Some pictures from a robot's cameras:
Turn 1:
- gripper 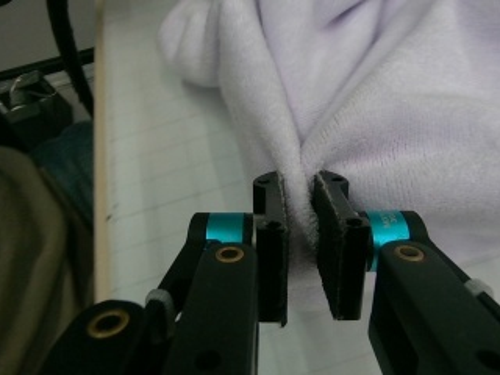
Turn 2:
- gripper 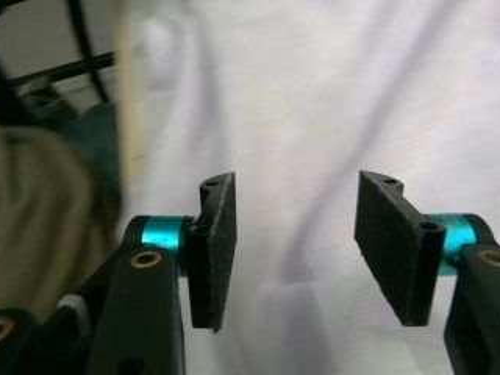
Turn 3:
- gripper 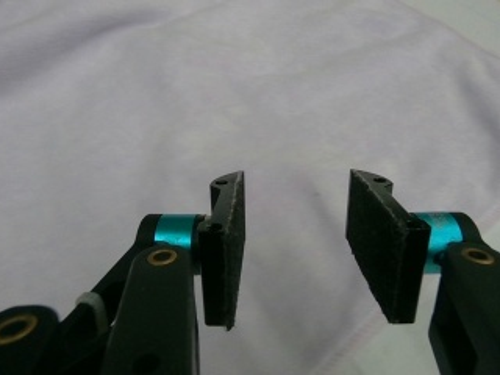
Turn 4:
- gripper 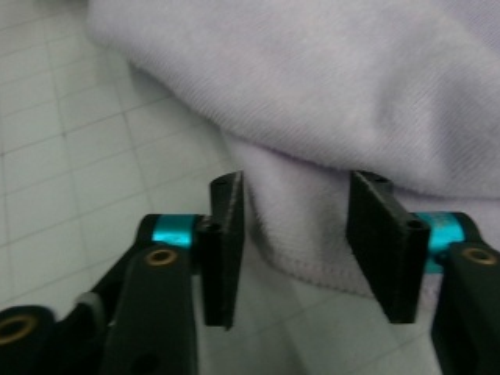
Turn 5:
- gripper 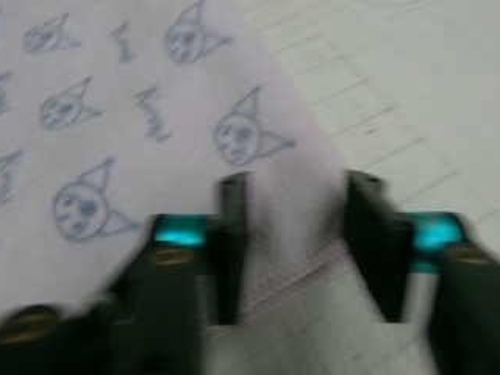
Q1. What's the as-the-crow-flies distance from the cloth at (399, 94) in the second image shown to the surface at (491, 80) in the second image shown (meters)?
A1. 0.057 m

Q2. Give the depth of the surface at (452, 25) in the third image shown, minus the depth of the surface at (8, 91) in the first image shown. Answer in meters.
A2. -0.782 m

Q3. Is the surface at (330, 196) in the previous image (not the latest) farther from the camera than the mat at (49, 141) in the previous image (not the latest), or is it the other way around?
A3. The mat at (49, 141) in the previous image (not the latest)

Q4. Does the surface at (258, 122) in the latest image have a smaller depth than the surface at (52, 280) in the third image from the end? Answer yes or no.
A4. Yes

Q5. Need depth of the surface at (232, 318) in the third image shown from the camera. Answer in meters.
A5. 0.081 m

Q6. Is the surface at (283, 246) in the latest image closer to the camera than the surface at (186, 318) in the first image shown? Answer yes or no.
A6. No

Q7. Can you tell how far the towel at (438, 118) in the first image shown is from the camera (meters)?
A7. 0.111 m

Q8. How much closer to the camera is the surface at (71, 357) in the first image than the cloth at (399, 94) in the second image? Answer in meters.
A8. 0.166 m

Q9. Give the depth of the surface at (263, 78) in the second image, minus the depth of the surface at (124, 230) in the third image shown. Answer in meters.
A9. 0.066 m

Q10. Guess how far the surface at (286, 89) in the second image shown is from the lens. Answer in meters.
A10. 0.233 m

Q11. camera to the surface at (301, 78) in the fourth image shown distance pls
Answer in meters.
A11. 0.127 m

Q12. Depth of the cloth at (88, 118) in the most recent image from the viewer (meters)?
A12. 0.134 m

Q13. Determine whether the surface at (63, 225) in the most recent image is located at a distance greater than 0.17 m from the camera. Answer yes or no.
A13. No

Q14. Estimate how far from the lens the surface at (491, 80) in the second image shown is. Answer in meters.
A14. 0.207 m

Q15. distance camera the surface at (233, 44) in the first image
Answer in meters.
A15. 0.144 m

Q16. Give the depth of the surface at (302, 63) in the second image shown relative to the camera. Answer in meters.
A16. 0.246 m

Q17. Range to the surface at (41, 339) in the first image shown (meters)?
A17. 0.231 m

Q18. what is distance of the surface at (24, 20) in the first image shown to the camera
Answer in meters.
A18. 1.427 m

